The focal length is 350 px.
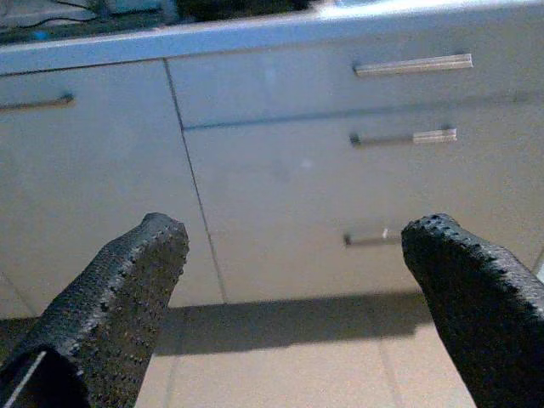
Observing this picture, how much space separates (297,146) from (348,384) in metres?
0.60

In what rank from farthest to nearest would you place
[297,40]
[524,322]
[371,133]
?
[371,133] → [297,40] → [524,322]

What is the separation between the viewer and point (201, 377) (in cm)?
86.7

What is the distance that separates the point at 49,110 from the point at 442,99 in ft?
2.31

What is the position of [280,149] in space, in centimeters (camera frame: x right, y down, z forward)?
(1.8, -9.6, 63.9)

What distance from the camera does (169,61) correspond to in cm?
56.1

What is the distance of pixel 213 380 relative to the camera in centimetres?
86.1

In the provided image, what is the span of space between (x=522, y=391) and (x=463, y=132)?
2.213ft

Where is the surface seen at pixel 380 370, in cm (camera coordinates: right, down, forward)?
(27.1, 42.1, 83.9)

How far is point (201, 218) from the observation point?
29.20 inches

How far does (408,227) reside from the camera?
101 millimetres

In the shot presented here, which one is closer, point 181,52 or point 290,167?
point 181,52

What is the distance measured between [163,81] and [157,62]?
0.03m

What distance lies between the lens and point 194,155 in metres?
0.65

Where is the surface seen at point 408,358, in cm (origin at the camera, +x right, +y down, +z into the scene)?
(34.6, 39.8, 85.3)

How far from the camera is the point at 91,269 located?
0.07 m

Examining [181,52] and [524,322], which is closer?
[524,322]

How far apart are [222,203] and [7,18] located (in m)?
0.93

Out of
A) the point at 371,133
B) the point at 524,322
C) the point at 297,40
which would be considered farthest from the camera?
the point at 371,133

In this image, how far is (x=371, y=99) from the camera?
600mm

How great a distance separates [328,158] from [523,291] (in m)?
0.60

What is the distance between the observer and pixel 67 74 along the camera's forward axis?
57.5 centimetres

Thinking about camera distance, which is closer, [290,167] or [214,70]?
[214,70]
